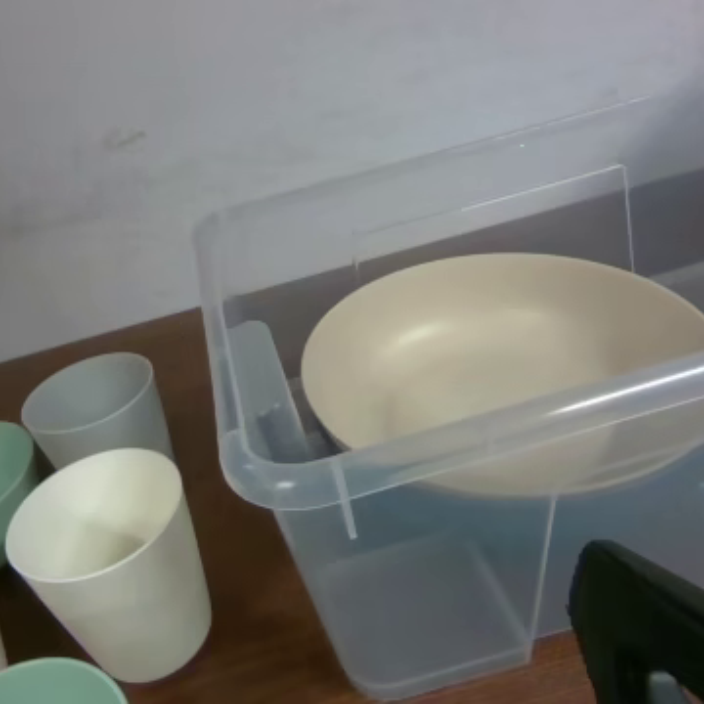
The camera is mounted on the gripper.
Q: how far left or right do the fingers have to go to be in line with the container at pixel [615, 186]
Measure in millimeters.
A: Centering the tool tip on the container at pixel [615, 186] calls for a sideways translation of 231 mm to the right.
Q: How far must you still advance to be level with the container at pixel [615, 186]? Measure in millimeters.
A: The approach depth from the fingertips to the container at pixel [615, 186] is about 367 mm.
